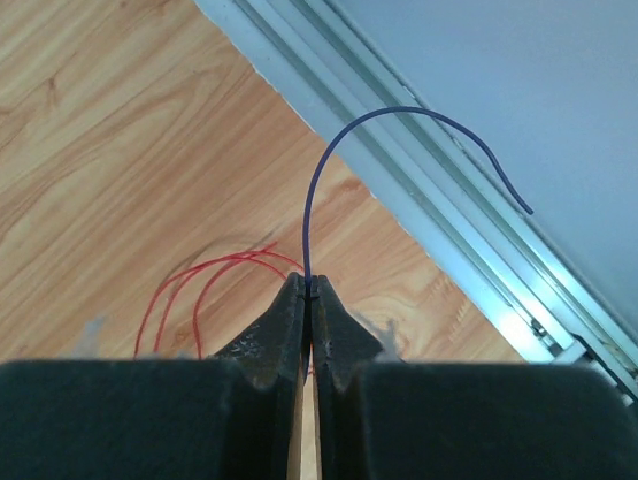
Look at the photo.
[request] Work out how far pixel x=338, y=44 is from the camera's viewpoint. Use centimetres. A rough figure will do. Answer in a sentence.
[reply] The distance between the lens and pixel x=338, y=44 is 31 cm.
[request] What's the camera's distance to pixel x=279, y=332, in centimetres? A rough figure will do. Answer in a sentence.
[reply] In camera coordinates, pixel x=279, y=332 has a depth of 9 cm.
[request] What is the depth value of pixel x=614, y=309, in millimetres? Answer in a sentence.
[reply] Pixel x=614, y=309 is at a depth of 312 mm.
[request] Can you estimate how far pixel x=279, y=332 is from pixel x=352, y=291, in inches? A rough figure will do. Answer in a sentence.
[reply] Measured point to point, pixel x=352, y=291 and pixel x=279, y=332 are 7 in apart.
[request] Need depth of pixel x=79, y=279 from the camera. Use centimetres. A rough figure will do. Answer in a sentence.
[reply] Looking through the camera, pixel x=79, y=279 is about 27 cm away.
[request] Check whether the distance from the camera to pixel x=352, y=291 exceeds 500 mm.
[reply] no
